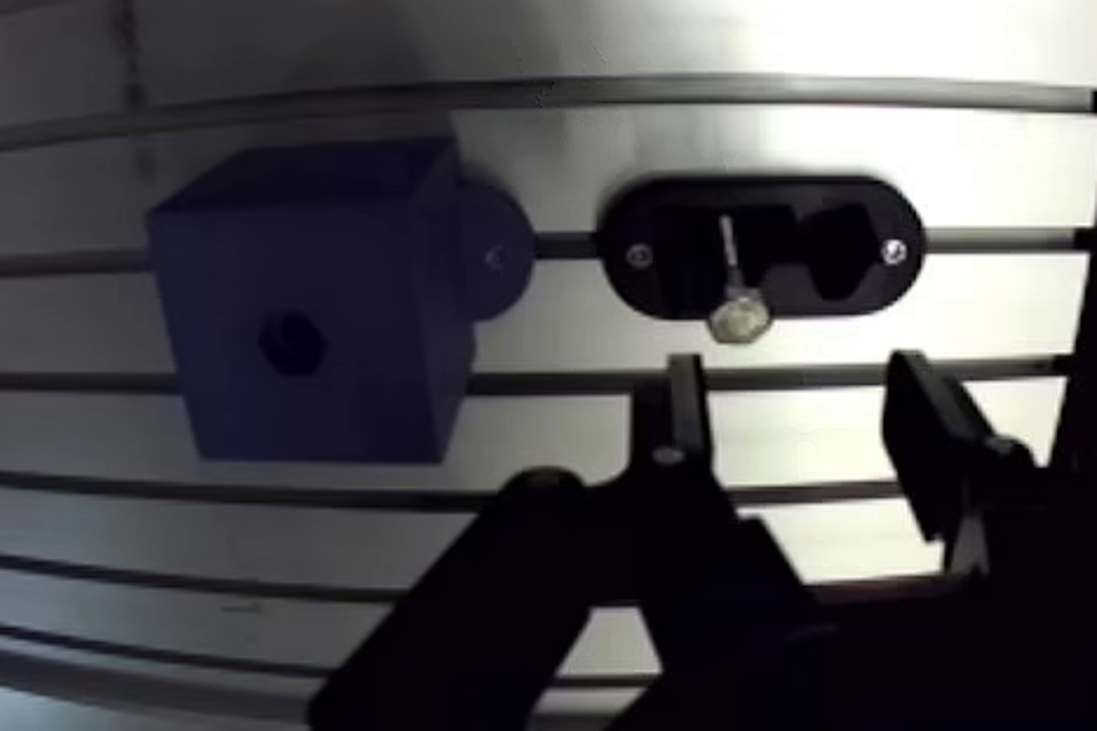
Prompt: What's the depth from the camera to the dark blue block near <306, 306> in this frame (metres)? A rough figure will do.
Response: Roughly 0.22 m.

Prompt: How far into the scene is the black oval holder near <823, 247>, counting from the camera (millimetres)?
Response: Roughly 256 mm.

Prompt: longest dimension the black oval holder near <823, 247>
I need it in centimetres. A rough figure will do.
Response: Roughly 10 cm.

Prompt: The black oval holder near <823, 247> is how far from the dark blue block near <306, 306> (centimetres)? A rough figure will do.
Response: Roughly 14 cm.

